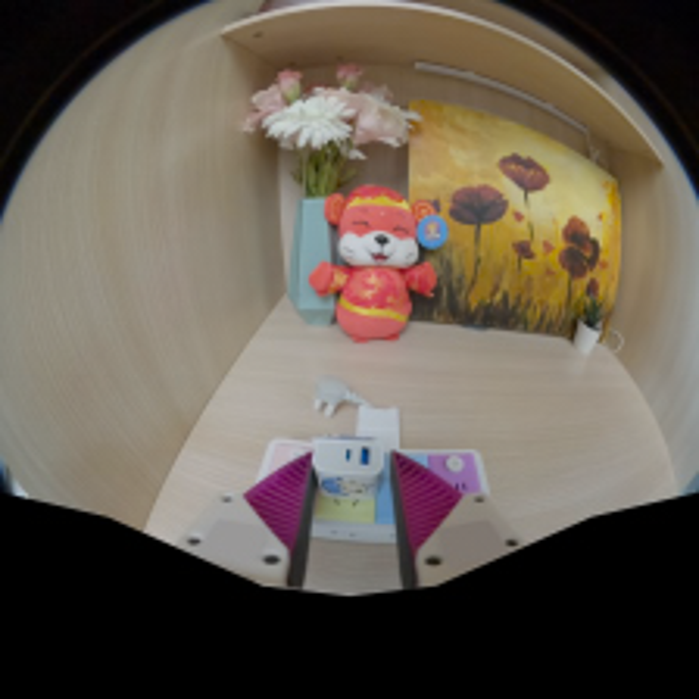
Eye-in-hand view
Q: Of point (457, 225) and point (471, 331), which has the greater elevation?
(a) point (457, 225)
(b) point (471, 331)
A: (a) point (457, 225)
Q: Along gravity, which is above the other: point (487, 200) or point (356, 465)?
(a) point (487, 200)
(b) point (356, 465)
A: (a) point (487, 200)
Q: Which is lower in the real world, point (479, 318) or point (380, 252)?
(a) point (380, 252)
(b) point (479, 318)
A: (b) point (479, 318)
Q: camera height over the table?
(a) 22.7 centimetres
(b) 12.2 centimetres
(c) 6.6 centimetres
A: (a) 22.7 centimetres
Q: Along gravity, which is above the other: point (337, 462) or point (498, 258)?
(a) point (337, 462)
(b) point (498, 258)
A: (b) point (498, 258)
